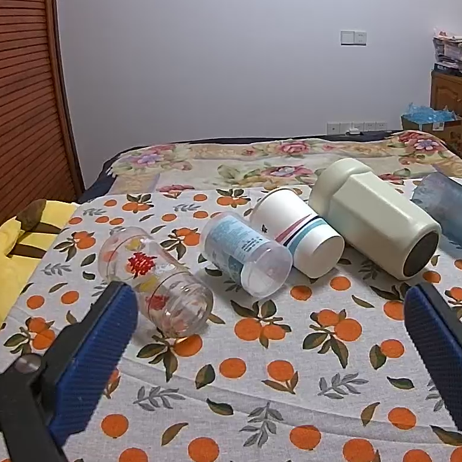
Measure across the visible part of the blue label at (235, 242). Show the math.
Physical size: about 4.8 cm
Edges: (218, 267), (247, 225)
Size in the image = sqrt((247 - 218)^2 + (267 - 225)^2) = 51 px
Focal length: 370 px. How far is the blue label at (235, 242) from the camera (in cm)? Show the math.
Distance = focal length * physical size / size in the image = 370 * 4.8 / 51 = 34.8 cm
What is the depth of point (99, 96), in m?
2.120
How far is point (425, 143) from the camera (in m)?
1.449
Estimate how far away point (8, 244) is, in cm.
51.4
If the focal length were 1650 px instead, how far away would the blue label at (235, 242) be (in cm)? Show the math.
Distance = focal length * physical size / size in the image = 1650 * 4.8 / 51 = 155.3 cm
